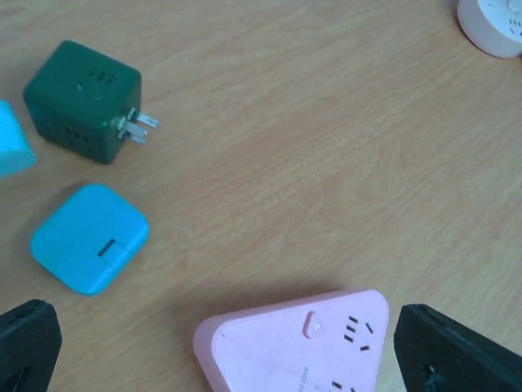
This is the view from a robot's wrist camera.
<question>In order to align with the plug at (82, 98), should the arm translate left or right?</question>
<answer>Going by the photo, left.</answer>
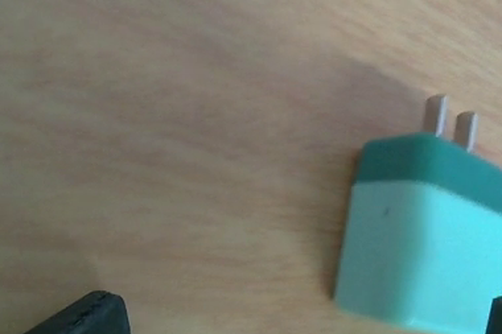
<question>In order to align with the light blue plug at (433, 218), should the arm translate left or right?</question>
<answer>Going by the photo, right.</answer>
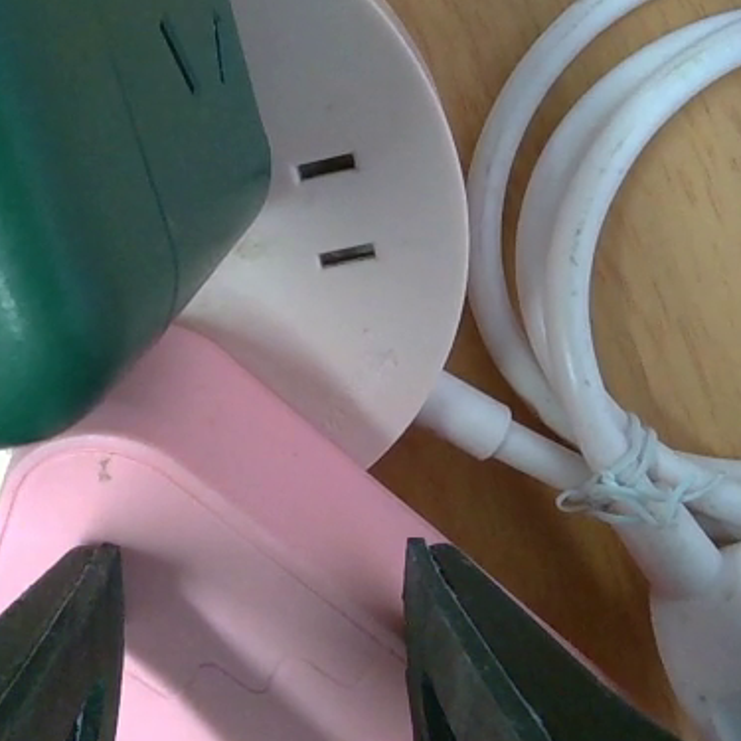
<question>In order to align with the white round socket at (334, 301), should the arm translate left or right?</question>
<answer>Going by the photo, right.</answer>
